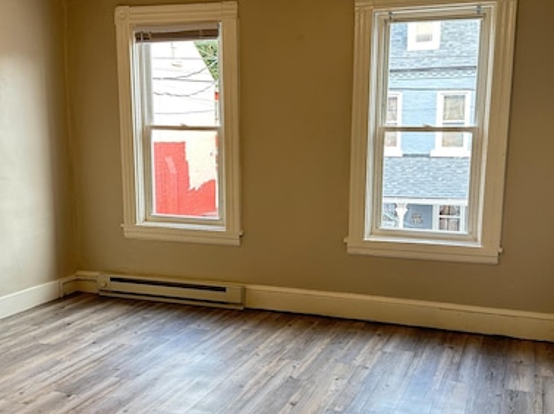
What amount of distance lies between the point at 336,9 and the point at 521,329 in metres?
2.42

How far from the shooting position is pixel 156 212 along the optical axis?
16.1 ft

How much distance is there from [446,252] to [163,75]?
2.48 m

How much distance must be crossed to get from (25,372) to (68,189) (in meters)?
1.92

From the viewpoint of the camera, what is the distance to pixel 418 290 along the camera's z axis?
4.14 meters

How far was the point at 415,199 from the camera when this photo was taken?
164 inches

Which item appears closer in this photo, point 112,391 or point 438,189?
point 112,391

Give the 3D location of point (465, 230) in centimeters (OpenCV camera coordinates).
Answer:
(125, 16, 405)

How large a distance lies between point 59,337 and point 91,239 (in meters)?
1.21

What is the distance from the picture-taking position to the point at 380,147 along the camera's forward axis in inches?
164

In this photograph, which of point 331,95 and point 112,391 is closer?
point 112,391

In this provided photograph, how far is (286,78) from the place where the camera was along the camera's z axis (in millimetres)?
4280

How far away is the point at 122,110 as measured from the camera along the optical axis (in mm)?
4722

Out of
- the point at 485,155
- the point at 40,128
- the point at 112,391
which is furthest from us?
the point at 40,128

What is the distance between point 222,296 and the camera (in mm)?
4575

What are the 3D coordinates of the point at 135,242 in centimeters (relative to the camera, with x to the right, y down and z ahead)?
(-112, 28, 487)

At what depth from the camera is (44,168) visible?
467cm

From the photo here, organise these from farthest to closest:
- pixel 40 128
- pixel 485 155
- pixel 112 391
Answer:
1. pixel 40 128
2. pixel 485 155
3. pixel 112 391

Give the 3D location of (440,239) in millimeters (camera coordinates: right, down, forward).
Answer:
(1092, 218, 4087)

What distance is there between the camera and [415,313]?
4.15 m

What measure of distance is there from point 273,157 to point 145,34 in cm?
136

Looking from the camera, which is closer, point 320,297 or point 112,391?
point 112,391

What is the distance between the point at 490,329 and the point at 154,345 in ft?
7.13
